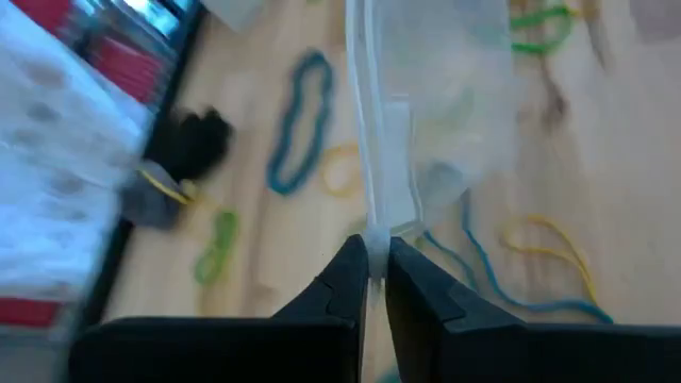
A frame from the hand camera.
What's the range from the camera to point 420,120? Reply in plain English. Point 420,120 is at a depth of 10.9 inches.
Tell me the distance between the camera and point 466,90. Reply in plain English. The depth at point 466,90 is 10.7 inches.
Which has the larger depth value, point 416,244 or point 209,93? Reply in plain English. As for point 416,244 and point 209,93, the farther away is point 209,93.
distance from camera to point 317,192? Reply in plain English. The distance from the camera to point 317,192 is 12.0 inches.
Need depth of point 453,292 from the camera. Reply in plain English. The depth of point 453,292 is 2.7 inches.
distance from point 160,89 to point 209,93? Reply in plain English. Point 160,89 and point 209,93 sit about 3.7 inches from each other.
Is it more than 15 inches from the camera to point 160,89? yep
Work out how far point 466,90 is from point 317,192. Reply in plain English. distance from point 466,90 to point 317,192 is roughly 5.8 inches
